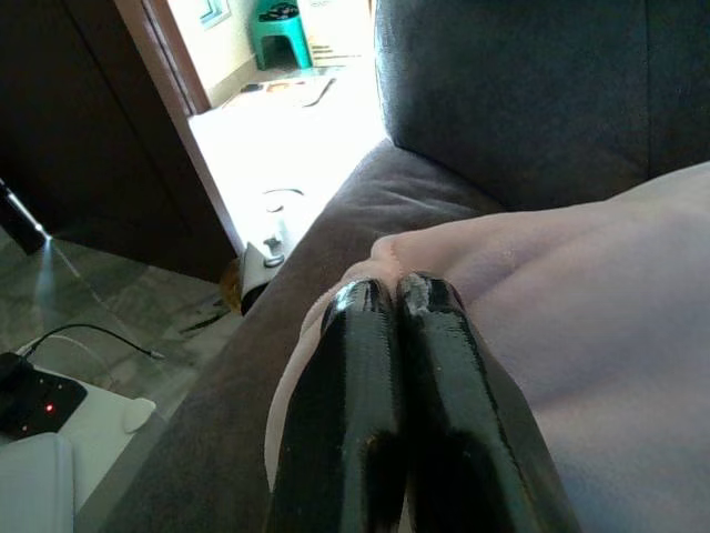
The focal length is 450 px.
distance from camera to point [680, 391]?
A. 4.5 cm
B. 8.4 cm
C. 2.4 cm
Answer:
B
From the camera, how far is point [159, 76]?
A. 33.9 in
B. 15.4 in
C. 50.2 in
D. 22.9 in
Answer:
A
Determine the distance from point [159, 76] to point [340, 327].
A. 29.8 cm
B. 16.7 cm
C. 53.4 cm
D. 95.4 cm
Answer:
D
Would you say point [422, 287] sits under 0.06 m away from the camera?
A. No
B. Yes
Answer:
A
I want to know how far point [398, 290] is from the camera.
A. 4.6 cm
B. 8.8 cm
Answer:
B
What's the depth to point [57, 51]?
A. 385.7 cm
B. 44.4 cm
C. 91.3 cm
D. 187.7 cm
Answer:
C
